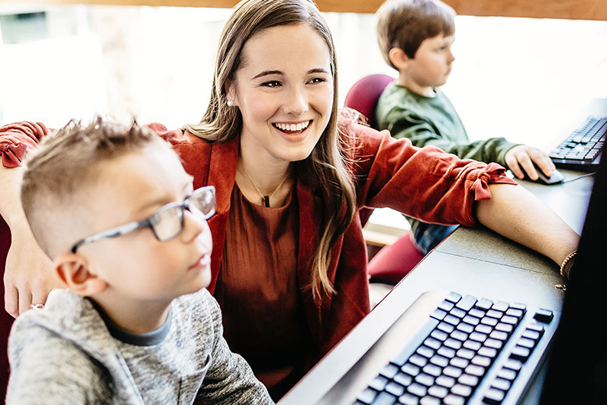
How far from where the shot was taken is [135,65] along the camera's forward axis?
2952 millimetres

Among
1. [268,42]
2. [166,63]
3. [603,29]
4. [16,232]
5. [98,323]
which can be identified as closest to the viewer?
[98,323]

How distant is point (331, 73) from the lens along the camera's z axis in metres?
1.10

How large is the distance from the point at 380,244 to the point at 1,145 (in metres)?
1.81

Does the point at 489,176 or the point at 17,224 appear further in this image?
the point at 489,176

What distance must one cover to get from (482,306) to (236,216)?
54cm

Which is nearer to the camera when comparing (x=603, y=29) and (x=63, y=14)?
(x=603, y=29)

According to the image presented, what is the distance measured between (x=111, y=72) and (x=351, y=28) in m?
1.30

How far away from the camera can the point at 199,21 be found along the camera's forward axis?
3.13m

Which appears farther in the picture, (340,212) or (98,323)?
(340,212)

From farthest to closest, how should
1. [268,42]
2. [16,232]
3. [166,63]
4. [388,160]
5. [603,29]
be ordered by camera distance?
[166,63], [603,29], [388,160], [268,42], [16,232]

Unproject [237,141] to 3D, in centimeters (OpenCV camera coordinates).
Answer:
(-14, -13, 118)

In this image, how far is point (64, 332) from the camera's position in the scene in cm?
59

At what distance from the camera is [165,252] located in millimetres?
623

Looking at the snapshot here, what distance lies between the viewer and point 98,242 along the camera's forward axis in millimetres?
612

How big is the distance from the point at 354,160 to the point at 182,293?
674 mm

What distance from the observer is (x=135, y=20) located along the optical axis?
2862 mm

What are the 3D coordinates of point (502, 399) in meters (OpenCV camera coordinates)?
(0.22, 0.21, 0.61)

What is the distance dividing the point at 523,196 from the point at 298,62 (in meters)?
0.50

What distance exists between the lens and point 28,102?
337 cm

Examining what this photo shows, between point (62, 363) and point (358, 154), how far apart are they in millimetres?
822

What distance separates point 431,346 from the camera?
0.70m

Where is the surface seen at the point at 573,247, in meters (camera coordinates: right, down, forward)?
(0.46, 0.08, 0.96)
